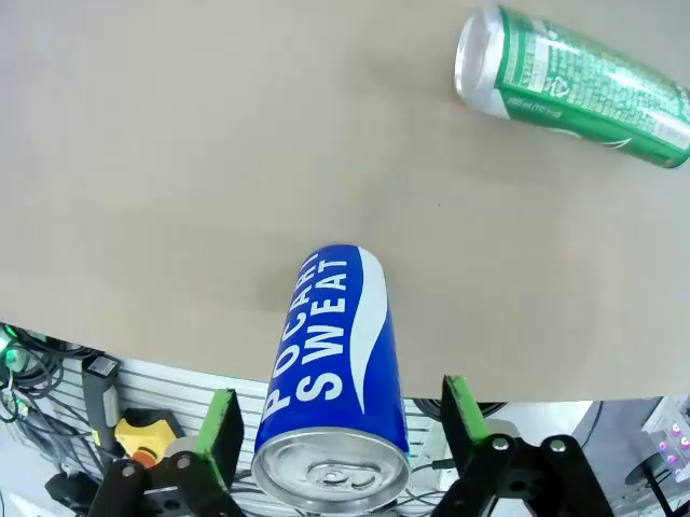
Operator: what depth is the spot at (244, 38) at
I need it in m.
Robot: 0.169 meters.
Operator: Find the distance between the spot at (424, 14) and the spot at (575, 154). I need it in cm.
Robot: 11.5 centimeters.
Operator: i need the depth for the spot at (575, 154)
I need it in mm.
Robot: 192 millimeters.
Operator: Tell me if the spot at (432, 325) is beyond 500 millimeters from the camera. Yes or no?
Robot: No.
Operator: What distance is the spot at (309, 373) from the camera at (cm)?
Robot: 12.8 centimeters.
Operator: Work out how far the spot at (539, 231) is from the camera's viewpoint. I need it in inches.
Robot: 8.4 inches.
